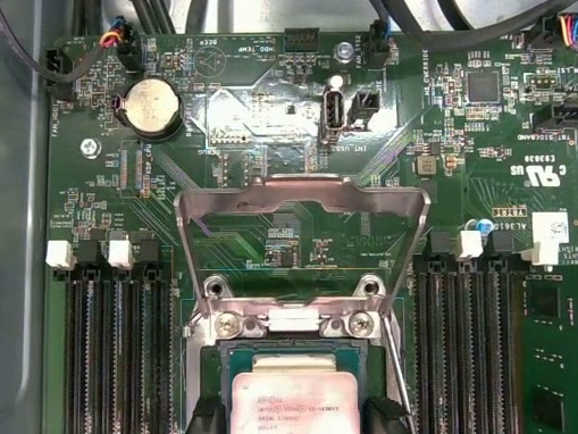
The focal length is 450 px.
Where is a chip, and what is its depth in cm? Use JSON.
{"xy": [482, 83], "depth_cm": 16.7}
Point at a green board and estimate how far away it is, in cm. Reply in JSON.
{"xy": [250, 94], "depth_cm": 16.8}
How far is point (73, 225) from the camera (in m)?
0.165
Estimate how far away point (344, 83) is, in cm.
16.7
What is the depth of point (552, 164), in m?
0.165
